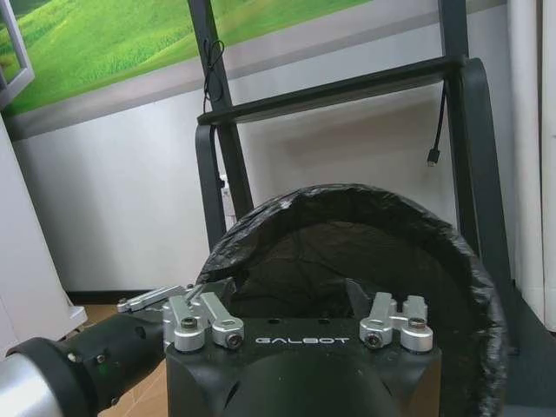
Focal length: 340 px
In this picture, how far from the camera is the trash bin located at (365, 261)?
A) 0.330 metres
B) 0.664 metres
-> A
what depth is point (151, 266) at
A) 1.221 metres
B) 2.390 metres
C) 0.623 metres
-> A
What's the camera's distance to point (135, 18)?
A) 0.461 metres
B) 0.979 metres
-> B
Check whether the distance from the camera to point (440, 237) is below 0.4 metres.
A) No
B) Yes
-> B
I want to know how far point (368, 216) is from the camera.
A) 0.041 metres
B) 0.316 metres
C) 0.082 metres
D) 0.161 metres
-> B
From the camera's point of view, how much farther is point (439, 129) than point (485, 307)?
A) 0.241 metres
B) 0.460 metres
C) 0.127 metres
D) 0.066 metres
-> B
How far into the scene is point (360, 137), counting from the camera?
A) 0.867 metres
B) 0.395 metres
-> A
